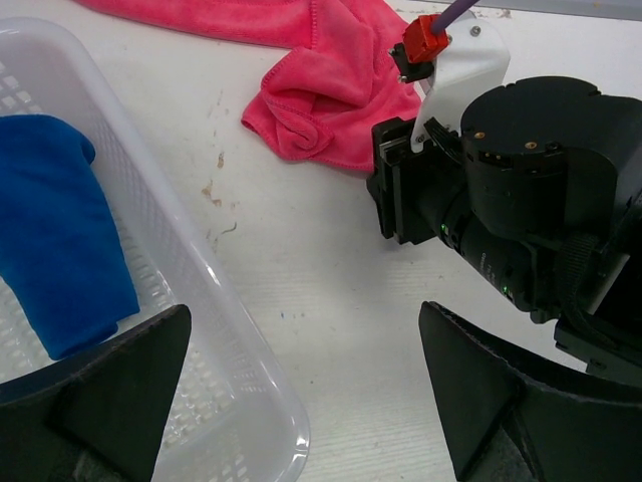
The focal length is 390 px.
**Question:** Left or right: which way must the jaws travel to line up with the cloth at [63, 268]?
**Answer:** left

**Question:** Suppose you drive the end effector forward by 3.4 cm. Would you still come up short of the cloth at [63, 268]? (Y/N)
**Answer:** Y

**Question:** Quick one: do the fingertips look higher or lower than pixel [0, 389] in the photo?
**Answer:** higher

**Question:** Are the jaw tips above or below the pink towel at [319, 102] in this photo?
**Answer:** below

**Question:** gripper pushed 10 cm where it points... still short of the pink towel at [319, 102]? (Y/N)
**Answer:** Y

